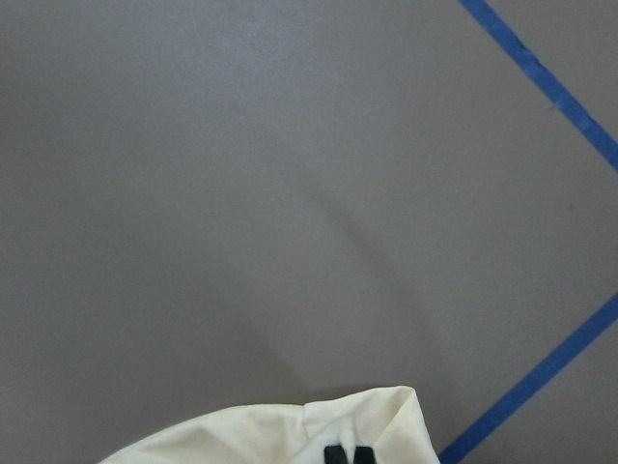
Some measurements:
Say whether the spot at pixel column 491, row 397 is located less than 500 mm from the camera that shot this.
yes
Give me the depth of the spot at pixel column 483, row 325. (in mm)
about 228 mm
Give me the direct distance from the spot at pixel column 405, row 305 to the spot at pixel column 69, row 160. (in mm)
about 193 mm
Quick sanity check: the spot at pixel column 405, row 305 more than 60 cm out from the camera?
no
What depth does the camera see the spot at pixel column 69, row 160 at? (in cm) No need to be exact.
about 24 cm
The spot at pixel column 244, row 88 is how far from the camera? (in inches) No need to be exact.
about 9 in
